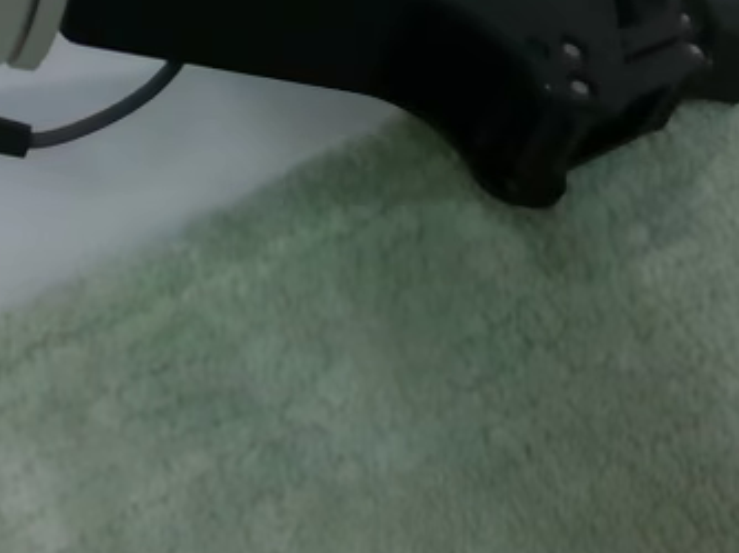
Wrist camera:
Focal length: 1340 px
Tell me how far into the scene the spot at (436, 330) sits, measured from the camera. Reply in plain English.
Close to 252 millimetres.
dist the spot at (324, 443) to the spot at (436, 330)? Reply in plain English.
About 31 millimetres, straight-line.
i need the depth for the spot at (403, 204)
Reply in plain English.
Roughly 268 millimetres.
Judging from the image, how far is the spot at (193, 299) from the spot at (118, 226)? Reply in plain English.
The distance is about 25 millimetres.
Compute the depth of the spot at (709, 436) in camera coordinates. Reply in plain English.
Approximately 238 millimetres.
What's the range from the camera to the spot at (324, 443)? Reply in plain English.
Roughly 241 millimetres from the viewpoint.
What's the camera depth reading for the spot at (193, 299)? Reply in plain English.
Looks like 259 millimetres.
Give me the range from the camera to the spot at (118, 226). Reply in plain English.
I'd say 271 millimetres.
